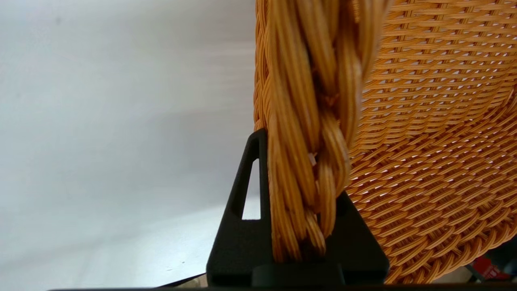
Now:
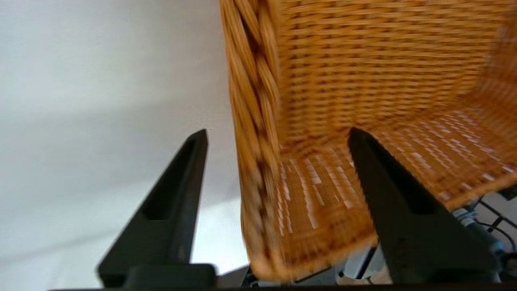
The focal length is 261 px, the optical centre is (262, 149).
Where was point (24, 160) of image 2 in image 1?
[98, 92]
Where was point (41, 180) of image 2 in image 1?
[108, 115]
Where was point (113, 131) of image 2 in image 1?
[171, 72]
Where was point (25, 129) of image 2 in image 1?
[103, 63]
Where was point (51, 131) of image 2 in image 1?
[123, 66]
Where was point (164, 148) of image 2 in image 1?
[212, 95]
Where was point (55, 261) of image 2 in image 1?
[108, 204]
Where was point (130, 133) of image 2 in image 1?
[185, 76]
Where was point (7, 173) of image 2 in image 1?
[84, 104]
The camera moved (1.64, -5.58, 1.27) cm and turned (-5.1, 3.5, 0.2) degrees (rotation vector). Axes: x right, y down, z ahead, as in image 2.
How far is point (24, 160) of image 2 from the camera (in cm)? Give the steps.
Match in image 1: (98, 92)
Lens distortion: small
Corrected for the turn = (98, 92) rotated by (5.1, -3.5, -0.2) degrees = (70, 65)
Parallax in y = 65 - 160 = -95 px
Pixels from centre = 65 - 149 = -84 px
Depth = (focal length × move down - pixels from centre × move ahead) / parallax = (261 × (-5.58) - (-84) × 1.27) / (-95) = (-1456.38 - (-106.68)) / (-95) = -1349.7 / (-95) = 14.2 cm
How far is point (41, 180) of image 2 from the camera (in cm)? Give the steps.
Match in image 1: (108, 115)
Lens distortion: small
Corrected for the turn = (108, 115) rotated by (5.1, -3.5, -0.2) degrees = (83, 90)
Parallax in y = 90 - 180 = -90 px
Pixels from centre = 90 - 149 = -59 px
Depth = (focal length × move down - pixels from centre × move ahead) / parallax = (261 × (-5.58) - (-59) × 1.27) / (-90) = (-1456.38 - (-74.93)) / (-90) = -1381.45 / (-90) = 15.3 cm
